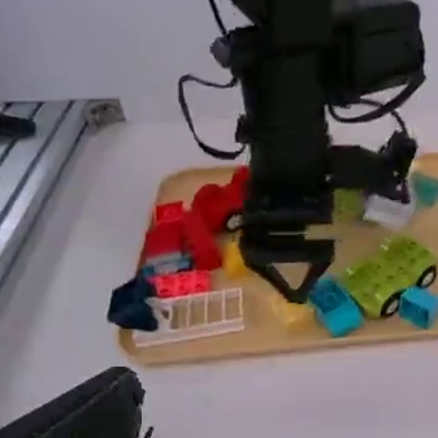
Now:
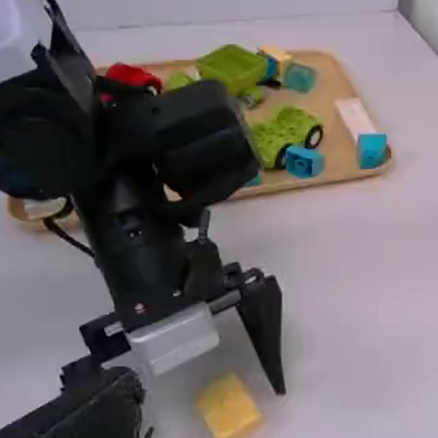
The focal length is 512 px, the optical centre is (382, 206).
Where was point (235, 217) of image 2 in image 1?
[336, 372]
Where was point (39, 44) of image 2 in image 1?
moved
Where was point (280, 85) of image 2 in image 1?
[404, 197]
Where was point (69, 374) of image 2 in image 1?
out of view
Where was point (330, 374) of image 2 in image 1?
out of view
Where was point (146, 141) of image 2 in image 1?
moved
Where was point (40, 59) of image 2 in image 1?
moved
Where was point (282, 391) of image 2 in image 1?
out of view
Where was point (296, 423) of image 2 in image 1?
out of view
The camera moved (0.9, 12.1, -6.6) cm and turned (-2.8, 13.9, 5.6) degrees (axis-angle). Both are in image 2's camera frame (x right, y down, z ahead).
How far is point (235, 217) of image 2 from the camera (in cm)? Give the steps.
Same point in image 1: (336, 372)
Lens distortion: small
Corrected for the turn = (336, 372) rotated by (2.8, -13.9, -5.6) degrees = (224, 362)
Shift in y = 362 - 217 = 145 px
Pixels from centre = 362 - 206 = 156 px
Depth = (focal length * move down - pixels from centre * move ahead) / shift = (512 * 12.1 - 156 * (-6.6)) / 145 = (6195.2 - (-1029.6)) / 145 = 7224.8 / 145 = 49.8 cm
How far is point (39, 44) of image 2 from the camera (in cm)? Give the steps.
Same point in image 1: it moved, so can't triangulate
Estimated depth ≈ 24.7 cm
